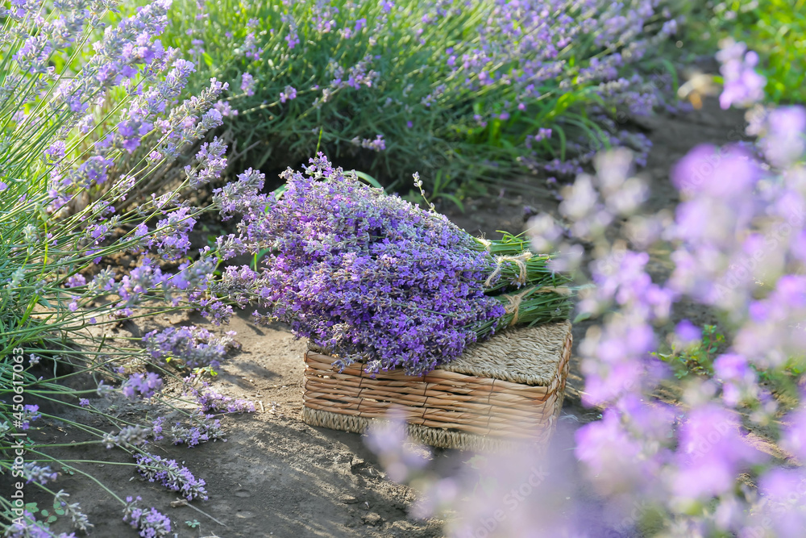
Please compare the wicker basket and point (416, 85) and say which is nearer to the camera.
Answer: wicker basket
In this photo, does the woven basket lid lie less than 7.4ft from the point the shot was taken from?
Answer: Yes
The lavender bouquet at pixel (381, 273): less than 3ft from camera?
Answer: No
point (506, 10) or point (710, 270) nearer to camera
Answer: point (710, 270)
please estimate depth for point (467, 441)
(in feet) Just the number.
Answer: 4.0
Report the point-to-point distance between the wicker basket at pixel (454, 392) and point (506, 10). (in feet) Just the number.
Answer: 2.5
